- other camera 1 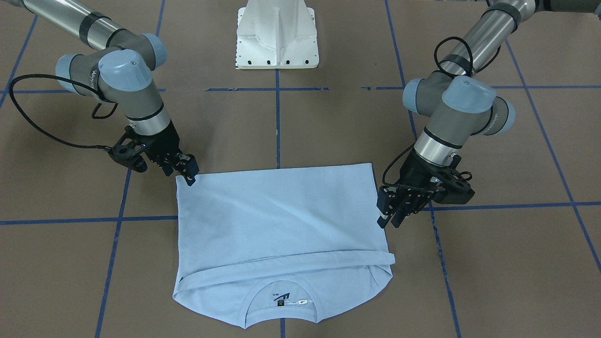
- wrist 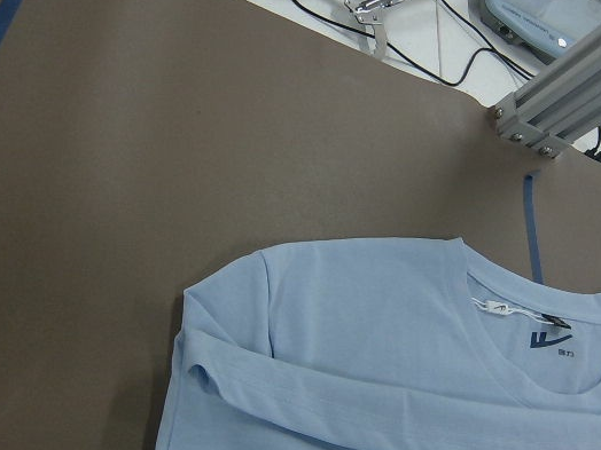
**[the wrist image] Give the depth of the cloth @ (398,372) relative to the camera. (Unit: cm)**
about 31.8cm

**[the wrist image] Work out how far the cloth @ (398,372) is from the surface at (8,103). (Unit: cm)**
about 26.5cm

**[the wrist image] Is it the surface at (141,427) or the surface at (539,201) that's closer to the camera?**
the surface at (141,427)

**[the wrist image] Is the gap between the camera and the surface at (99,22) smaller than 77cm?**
yes

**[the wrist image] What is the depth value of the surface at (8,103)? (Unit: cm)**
about 27.9cm

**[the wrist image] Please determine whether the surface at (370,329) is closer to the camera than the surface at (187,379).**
no

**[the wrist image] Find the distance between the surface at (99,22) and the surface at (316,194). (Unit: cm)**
about 17.3cm

